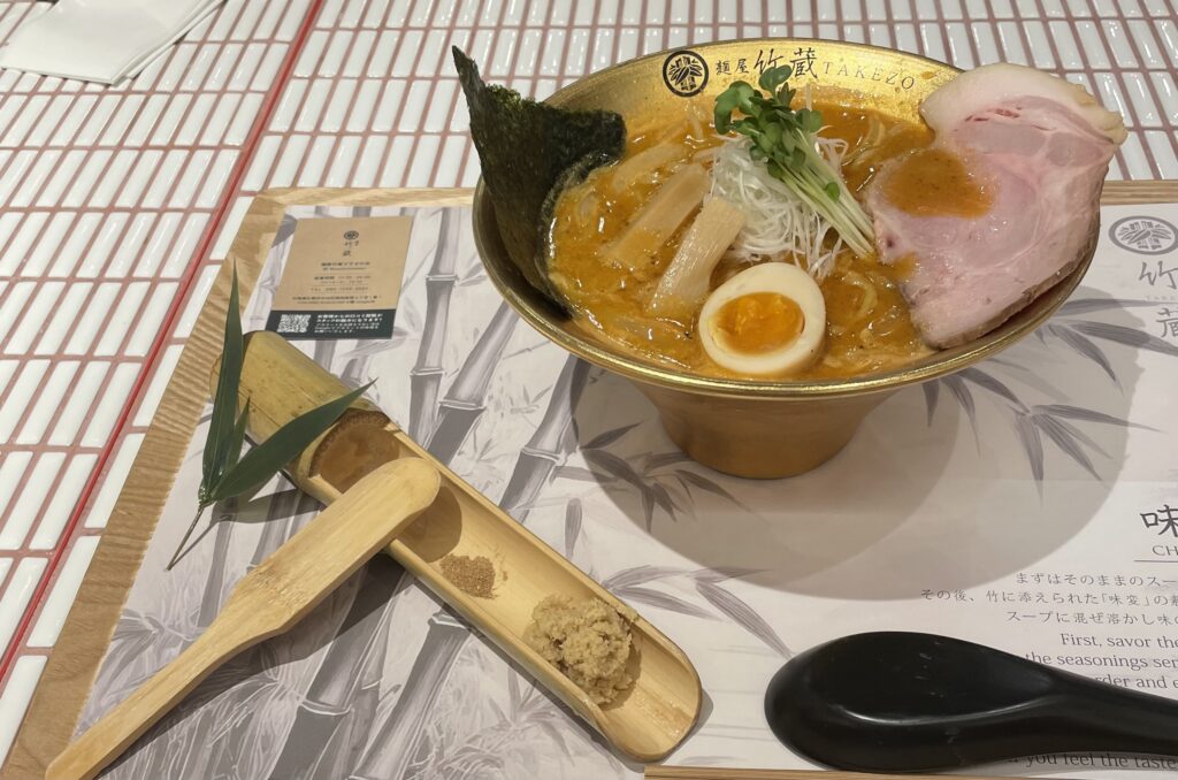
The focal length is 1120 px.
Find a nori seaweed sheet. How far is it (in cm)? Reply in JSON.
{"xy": [533, 163], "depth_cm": 40.1}
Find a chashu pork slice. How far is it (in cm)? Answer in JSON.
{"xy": [992, 197], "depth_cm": 36.8}
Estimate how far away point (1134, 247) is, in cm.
46.7
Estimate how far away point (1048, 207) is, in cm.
35.4
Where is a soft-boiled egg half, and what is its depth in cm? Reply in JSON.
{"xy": [765, 321], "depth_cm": 35.4}
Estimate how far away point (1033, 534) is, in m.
0.390
